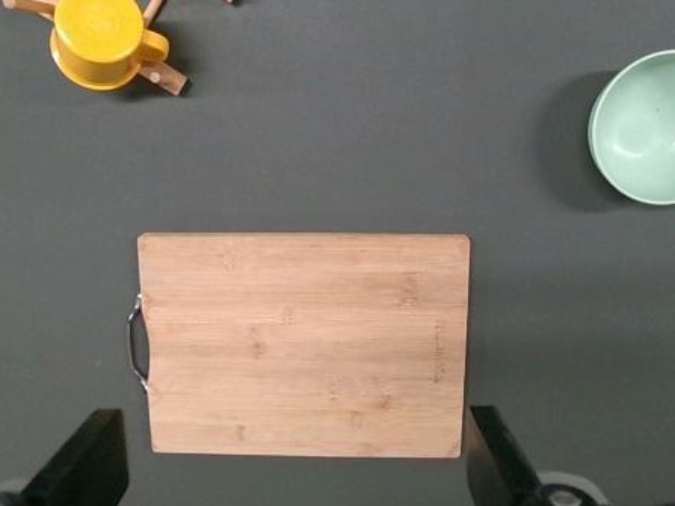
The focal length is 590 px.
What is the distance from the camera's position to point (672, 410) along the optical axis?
0.62 metres

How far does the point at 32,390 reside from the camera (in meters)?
0.64

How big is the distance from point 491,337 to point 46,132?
1.629 feet

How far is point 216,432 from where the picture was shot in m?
0.63

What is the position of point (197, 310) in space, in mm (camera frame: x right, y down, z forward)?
(-143, 58, 601)

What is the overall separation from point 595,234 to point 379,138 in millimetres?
236

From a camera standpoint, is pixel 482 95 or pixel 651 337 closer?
pixel 482 95

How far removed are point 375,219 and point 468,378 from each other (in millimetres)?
195

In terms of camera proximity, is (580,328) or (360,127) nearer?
(360,127)

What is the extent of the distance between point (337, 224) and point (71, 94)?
0.29 meters

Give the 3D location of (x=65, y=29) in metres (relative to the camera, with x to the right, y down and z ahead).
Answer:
(-0.209, -0.172, 0.437)

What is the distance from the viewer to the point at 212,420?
629mm

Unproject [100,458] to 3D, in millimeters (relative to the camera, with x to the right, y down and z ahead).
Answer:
(-55, 47, 137)

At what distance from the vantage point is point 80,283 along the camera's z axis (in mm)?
608

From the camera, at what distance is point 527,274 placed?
0.59 metres

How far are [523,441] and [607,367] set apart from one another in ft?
0.39

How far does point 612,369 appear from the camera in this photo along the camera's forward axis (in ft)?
2.01

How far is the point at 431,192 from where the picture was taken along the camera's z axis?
0.58 metres

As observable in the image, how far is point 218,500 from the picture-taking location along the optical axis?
65.9 centimetres

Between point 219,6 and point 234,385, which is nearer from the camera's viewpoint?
point 219,6

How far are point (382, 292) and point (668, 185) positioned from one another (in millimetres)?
287
